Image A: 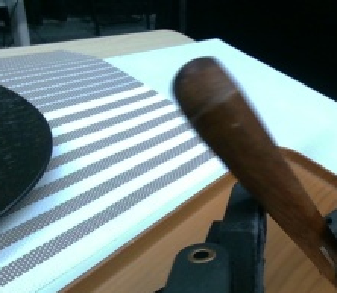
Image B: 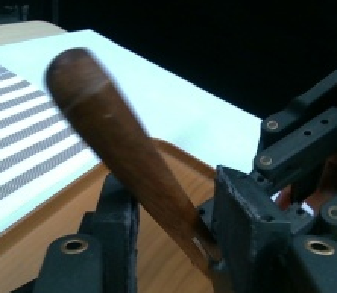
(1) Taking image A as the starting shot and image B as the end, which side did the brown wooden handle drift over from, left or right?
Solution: Right
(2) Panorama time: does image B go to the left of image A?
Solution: No
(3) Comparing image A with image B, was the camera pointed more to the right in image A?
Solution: No
